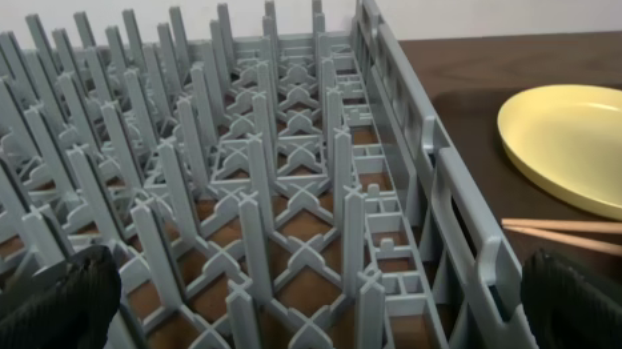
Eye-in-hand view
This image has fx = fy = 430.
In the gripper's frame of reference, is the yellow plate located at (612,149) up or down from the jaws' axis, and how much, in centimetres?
It's 11.8 centimetres down.

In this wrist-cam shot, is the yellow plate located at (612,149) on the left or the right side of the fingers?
It's right for the yellow plate located at (612,149).

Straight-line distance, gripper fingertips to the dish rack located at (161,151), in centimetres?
It measures 19.2 centimetres.

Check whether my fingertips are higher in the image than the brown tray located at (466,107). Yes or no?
No.

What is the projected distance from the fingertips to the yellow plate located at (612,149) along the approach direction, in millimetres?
Approx. 258 millimetres.

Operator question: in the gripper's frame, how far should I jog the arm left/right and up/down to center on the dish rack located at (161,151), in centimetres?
In the gripper's own frame, pointing the fingers straight at the dish rack located at (161,151) calls for a shift of 9.3 centimetres left and 6.1 centimetres down.

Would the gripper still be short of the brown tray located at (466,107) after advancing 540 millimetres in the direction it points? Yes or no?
No.

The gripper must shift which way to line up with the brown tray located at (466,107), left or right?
Right, that's it.

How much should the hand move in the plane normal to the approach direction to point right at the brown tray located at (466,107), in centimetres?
It's 15.6 centimetres right and 11.2 centimetres down in the gripper's frame.

